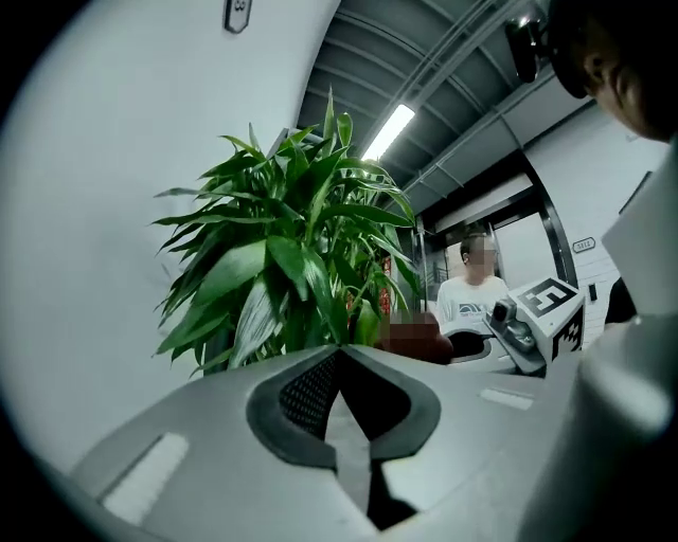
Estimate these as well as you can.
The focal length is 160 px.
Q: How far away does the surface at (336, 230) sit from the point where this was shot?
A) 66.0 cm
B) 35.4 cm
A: B
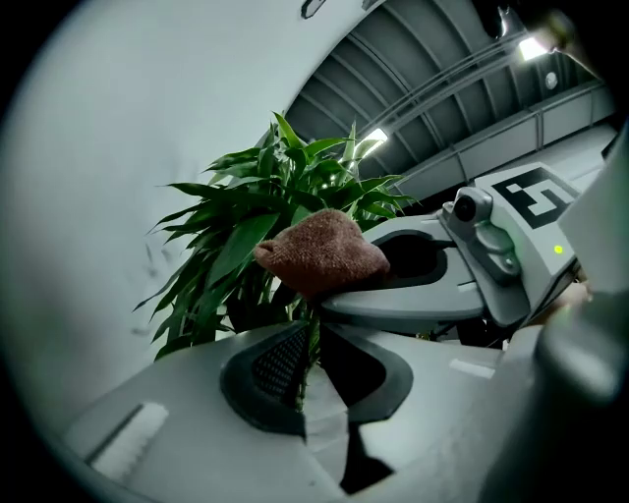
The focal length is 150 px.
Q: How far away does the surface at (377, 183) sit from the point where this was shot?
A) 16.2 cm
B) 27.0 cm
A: B
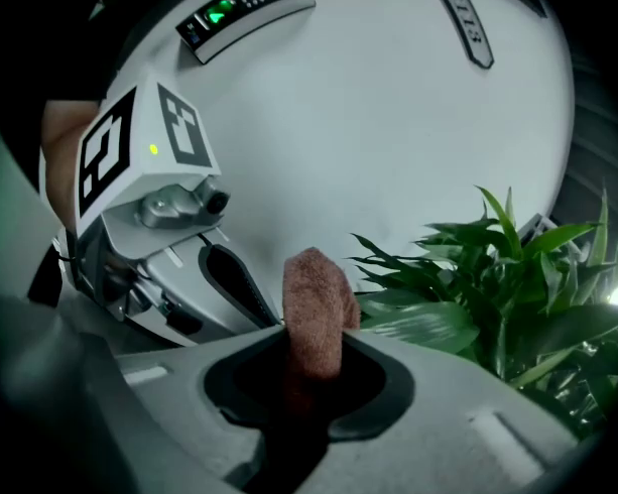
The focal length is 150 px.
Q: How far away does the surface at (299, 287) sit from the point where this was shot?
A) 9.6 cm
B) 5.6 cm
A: A
